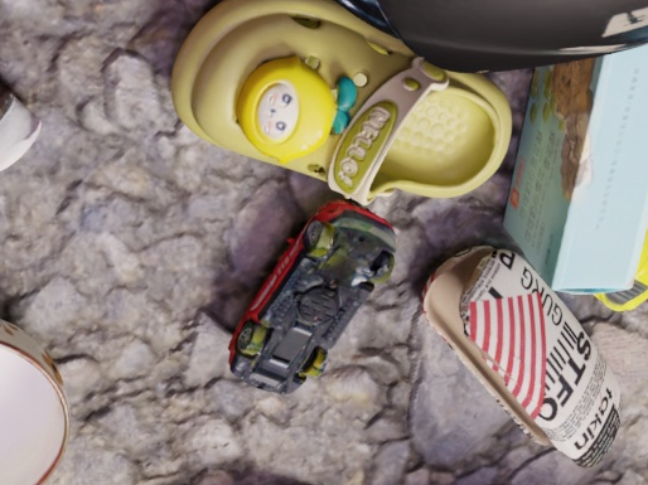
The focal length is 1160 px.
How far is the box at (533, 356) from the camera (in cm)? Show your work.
Edges: (447, 259), (613, 443)
Physical size ≈ 14.9 cm
Apparent size = √((613 − 447)² + (443 − 259)²) = 248 px
Distance = focal length × physical size ÷ apparent size = 1160 × 14.9 ÷ 248 = 69.7 cm
